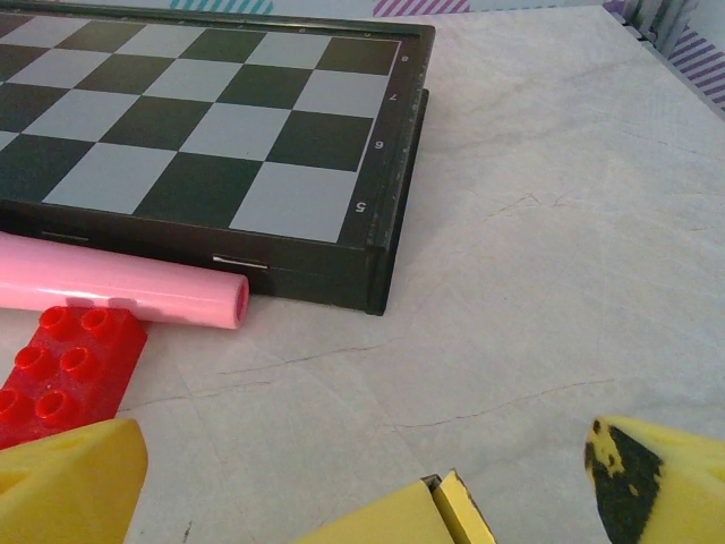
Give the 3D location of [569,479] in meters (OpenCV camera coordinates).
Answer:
(0.069, 0.068, 0.144)

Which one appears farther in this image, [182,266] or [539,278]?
[539,278]

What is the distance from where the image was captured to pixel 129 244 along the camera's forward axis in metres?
0.178

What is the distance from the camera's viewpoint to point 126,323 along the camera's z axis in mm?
166

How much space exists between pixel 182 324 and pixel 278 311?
0.040 metres

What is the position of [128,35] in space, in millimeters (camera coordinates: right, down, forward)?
(-139, -144, 268)

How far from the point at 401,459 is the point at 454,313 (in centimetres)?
6.4

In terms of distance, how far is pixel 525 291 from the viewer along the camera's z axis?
19.3 cm

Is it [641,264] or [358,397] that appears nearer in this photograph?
[358,397]

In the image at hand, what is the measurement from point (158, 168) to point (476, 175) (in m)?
0.159

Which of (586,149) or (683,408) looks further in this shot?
(586,149)

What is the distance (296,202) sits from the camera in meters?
0.172

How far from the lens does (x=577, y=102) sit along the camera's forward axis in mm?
288

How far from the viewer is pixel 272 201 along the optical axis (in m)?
0.172

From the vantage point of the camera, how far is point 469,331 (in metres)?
0.181

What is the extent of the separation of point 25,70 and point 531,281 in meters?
0.287

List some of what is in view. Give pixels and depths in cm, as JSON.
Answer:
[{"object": "red toy brick", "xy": [61, 368], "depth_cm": 15.1}, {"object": "pink tube", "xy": [125, 289], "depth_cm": 16.8}]

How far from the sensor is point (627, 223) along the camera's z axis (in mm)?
217
